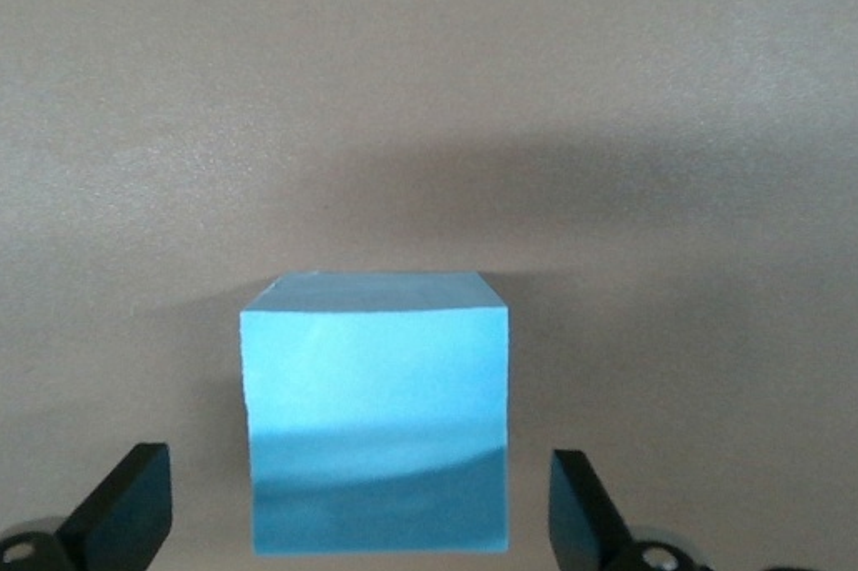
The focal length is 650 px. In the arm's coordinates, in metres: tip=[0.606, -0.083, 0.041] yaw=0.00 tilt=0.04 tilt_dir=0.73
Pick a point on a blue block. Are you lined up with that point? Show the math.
Blue block: pixel (375, 412)
Spot straight below the gripper: (361, 487)
Offset right in the image ~ 0.005 m
Offset up in the image ~ 0.025 m
Image right, in the arm's axes = (cos(yaw), sin(yaw)) = (cos(0.00), sin(0.00)) = (1.000, 0.000)
Image up, in the arm's axes = (-sin(yaw), cos(yaw)) = (0.000, 1.000)
Move = offset right * image right + offset up * image up = 0.005 * (1.000, 0.000) + 0.025 * (0.000, 1.000) = (0.005, 0.025) m
New position = tip + move = (0.606, -0.083) + (0.005, 0.025) = (0.611, -0.058) m
Distance to move = sqrt(0.005**2 + 0.025**2) = 0.025 m
Lined up (within 0.02 m)? 0.025 >= 0.02, so no
